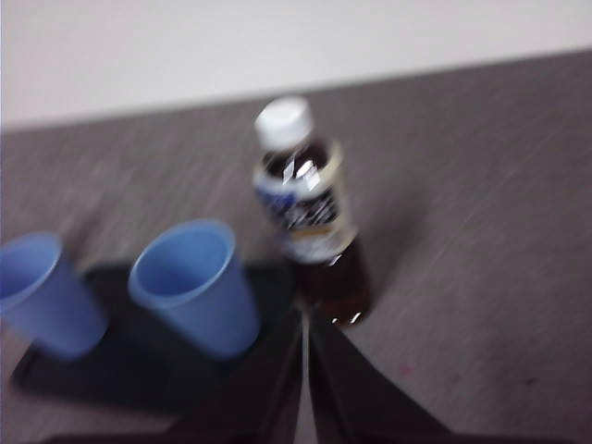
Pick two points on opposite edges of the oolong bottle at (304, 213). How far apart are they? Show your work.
Physical size ≈ 5.2 cm
Opposite edges: (272, 221), (348, 204)
Size in the image = √((348 - 272)² + (221 - 204)²) = 78 px
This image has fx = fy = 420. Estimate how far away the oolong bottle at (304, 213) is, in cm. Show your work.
Depth = focal length × physical size / size in the image = 420 × 5.2 / 78 = 28.0 cm
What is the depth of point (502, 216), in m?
0.42
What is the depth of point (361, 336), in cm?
36.4
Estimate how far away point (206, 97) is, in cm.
77.8
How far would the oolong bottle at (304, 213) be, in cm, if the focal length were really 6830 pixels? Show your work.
Depth = focal length × physical size / size in the image = 6830 × 5.2 / 78 = 455.3 cm
